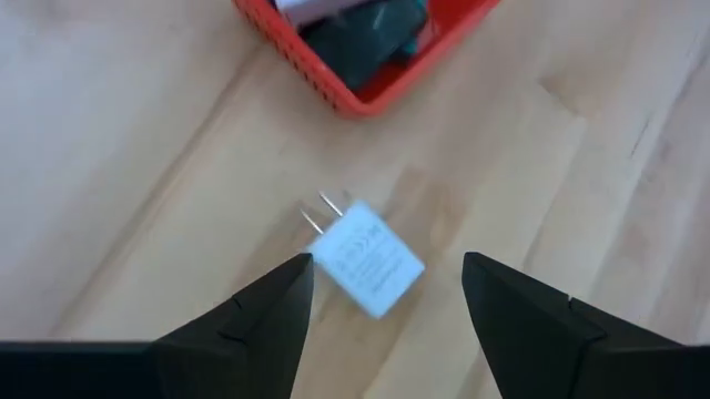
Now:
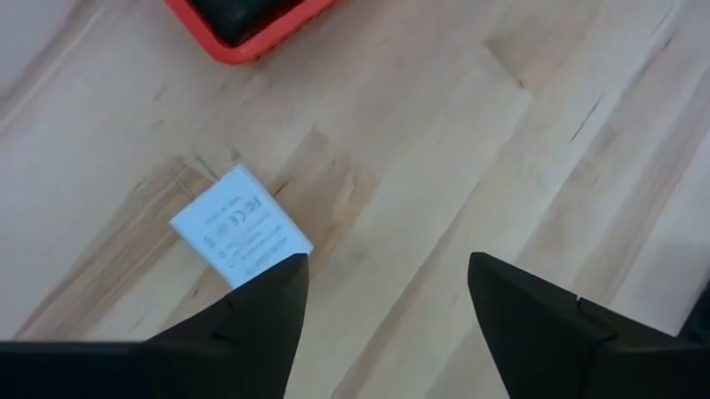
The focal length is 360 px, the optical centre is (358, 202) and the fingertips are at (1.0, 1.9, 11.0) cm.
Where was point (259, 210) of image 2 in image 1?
[378, 235]
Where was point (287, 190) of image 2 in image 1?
[392, 220]
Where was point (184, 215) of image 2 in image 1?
[320, 243]
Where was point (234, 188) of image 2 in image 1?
[358, 218]
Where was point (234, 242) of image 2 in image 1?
[361, 264]
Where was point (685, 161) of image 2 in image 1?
out of view
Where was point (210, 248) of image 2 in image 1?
[341, 271]
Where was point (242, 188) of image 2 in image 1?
[364, 218]
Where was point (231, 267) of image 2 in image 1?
[359, 287]
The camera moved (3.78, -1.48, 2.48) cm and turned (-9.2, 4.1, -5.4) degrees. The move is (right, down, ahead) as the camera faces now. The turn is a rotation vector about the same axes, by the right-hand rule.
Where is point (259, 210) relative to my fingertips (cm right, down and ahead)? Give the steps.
Match in image 1: (378, 235)
Lens distortion: small
With the camera's turn undone = (378, 235) rotated by (9.2, -4.1, 5.4) degrees = (352, 178)
Parallax in x = 352 − 259 = 93 px
Pixels from centre = 352 − 358 = -6 px
Depth = (focal length × move right − pixels from centre × move ahead) / parallax = (360 × 3.78 − (-6) × 2.48) / 93 = (1360.8 − (-14.88)) / 93 = 1375.68 / 93 = 14.8 cm
Right of the camera = (x − centre x) × depth / focal length = (259 − 358) × 14.8 / 360 = -4.1 cm
Down from the camera = (y − centre y) × depth / focal length = (210 − 202) × 14.8 / 360 = 0.3 cm
Offset = (right, down, depth) − fingertips = (-4.1, 0.3, 14.8) − (1.0, 1.9, 11.0) = (-5.1, -1.6, 3.8) cm
Between the fingers? no
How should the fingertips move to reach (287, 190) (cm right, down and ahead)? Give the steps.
Match in image 1: (392, 220)
Lens distortion: small
With the camera's turn undone = (392, 220) rotated by (9.2, -4.1, 5.4) degrees = (367, 164)
Parallax in x = 367 − 287 = 80 px
Pixels from centre = 367 − 358 = 9 px
Depth = (focal length × move right − pixels from centre × move ahead) / parallax = (360 × 3.78 − 9 × 2.48) / 80 = (1360.8 − 22.32) / 80 = 1338.48 / 80 = 16.7 cm
Right of the camera = (x − centre x) × depth / focal length = (287 − 358) × 16.7 / 360 = -3.3 cm
Down from the camera = (y − centre y) × depth / focal length = (190 − 202) × 16.7 / 360 = -0.6 cm
Offset = (right, down, depth) − fingertips = (-3.3, -0.6, 16.7) − (1.0, 1.9, 11.0) = (-4.3, -2.5, 5.7) cm
Between the fingers? no
